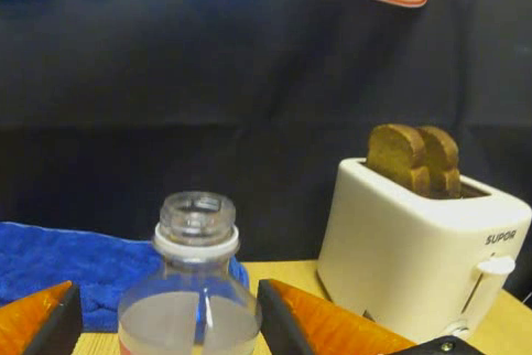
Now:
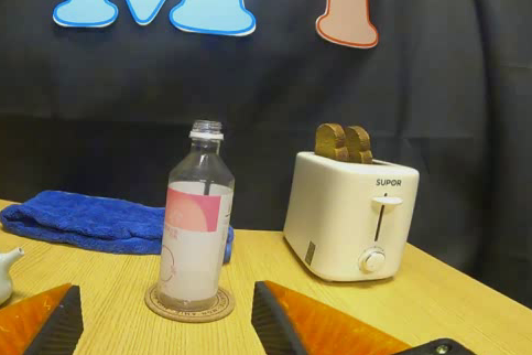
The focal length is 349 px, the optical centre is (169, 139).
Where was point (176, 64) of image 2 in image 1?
[155, 38]
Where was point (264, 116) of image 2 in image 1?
[286, 105]
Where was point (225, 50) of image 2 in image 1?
[225, 15]
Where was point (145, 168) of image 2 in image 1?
[121, 192]
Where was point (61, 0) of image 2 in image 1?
out of view
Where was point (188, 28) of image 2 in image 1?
out of view
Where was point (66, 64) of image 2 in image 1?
out of view
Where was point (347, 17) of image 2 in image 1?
out of view
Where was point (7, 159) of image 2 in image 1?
out of view
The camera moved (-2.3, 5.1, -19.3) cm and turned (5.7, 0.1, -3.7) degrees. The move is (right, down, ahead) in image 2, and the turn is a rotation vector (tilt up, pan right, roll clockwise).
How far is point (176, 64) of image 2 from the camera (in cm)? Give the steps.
In image 1: (155, 38)
Lens distortion: too large to triangulate
Depth ≈ 56.9 cm
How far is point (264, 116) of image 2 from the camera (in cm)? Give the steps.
In image 1: (286, 105)
Lens distortion: too large to triangulate
Depth ≈ 58.5 cm
